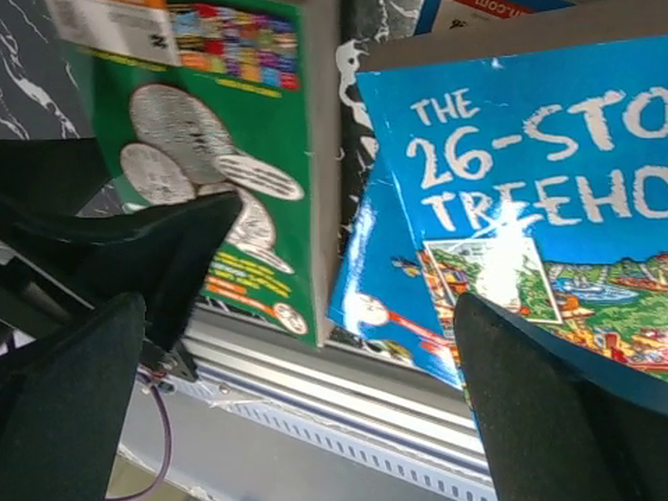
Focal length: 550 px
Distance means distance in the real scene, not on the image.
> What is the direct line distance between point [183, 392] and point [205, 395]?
Around 4.3 cm.
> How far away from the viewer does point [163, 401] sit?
62.6 cm from the camera.
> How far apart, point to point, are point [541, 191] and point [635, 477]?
It comes to 9.6 cm.
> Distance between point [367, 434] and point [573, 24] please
Roughly 35.6 cm.
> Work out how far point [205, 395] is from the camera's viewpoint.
It's roughly 53.8 cm from the lens.
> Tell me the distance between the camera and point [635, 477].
Maybe 7.2 cm.
